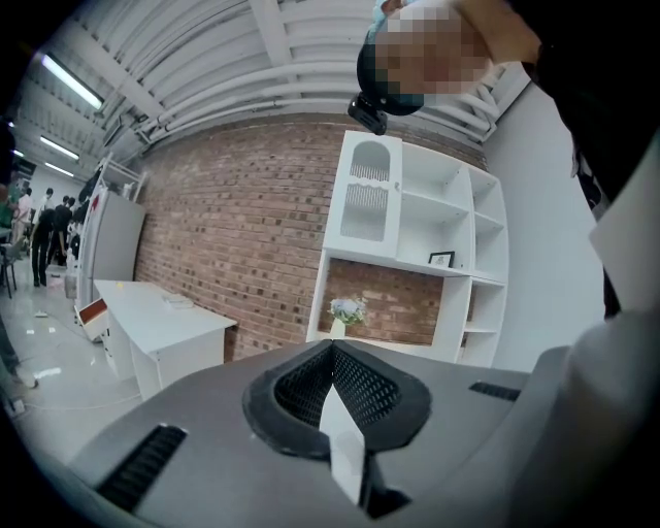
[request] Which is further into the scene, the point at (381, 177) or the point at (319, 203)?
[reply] The point at (319, 203)
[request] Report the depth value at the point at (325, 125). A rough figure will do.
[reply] 104 cm
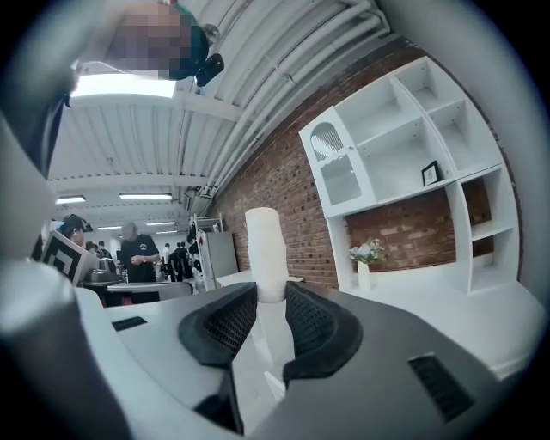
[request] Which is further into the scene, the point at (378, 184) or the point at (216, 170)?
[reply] The point at (216, 170)
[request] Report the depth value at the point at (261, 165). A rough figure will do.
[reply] 173 cm
